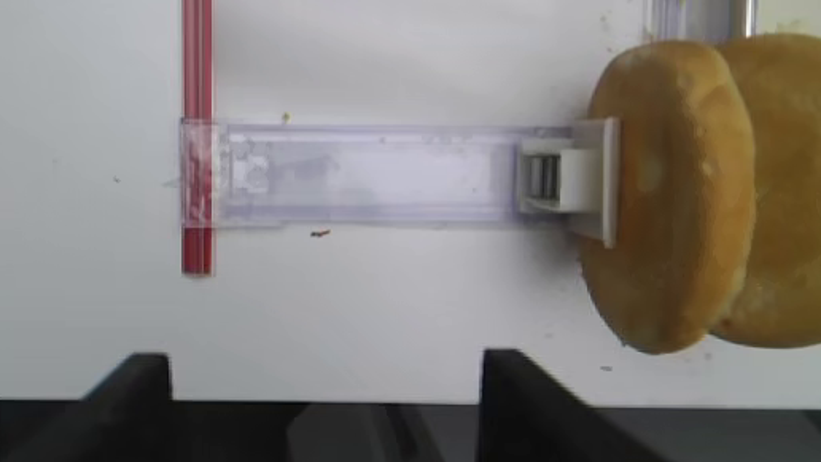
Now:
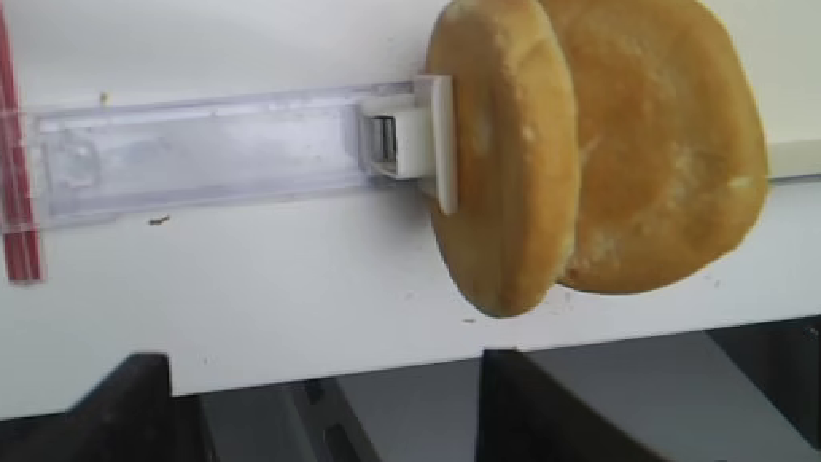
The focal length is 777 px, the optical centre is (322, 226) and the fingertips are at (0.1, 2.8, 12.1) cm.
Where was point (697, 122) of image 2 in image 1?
out of view
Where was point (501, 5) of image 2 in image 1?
[682, 52]
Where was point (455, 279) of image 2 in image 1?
[605, 316]
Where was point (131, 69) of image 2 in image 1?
[313, 94]
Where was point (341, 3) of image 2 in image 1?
[509, 51]
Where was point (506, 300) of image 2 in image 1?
[667, 333]
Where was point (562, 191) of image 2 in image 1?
[738, 225]
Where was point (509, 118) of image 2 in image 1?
[687, 155]
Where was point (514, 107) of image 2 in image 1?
[693, 144]
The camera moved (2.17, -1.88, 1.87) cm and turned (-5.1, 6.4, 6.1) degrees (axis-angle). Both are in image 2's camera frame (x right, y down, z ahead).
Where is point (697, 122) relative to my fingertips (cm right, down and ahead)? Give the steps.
Same point in image 1: out of view, so can't triangulate
Estimated depth ≈ 19.7 cm
Right of the camera = (x - centre x) × depth / focal length = (697 - 322) × 19.7 / 777 = 9.5 cm
Down from the camera = (y - centre y) × depth / focal length = (122 - 226) × 19.7 / 777 = -2.6 cm
Offset = (right, down, depth) - fingertips = (9.5, -2.6, 19.7) - (0.1, 2.8, 12.1) = (9.4, -5.4, 7.6) cm
Between the fingers? no
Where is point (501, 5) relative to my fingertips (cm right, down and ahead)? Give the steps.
Same point in image 1: (682, 52)
Lens distortion: small
Corrected for the turn = (682, 52) rotated by (5.1, -6.4, -6.1) degrees = (566, -46)
Parallax in x = 566 - 501 = 65 px
Pixels from centre = 566 - 322 = 244 px
Depth = (focal length × move right - pixels from centre × move ahead) / parallax = (777 × 2.17 - 244 × 1.87) / 65 = (1686.09 - 456.28) / 65 = 1229.81 / 65 = 18.9 cm
Right of the camera = (x - centre x) × depth / focal length = (501 - 322) × 18.9 / 777 = 4.4 cm
Down from the camera = (y - centre y) × depth / focal length = (5 - 226) × 18.9 / 777 = -5.4 cm
Offset = (right, down, depth) - fingertips = (4.4, -5.4, 18.9) - (0.1, 2.8, 12.1) = (4.3, -8.2, 6.8) cm
Between the fingers? no
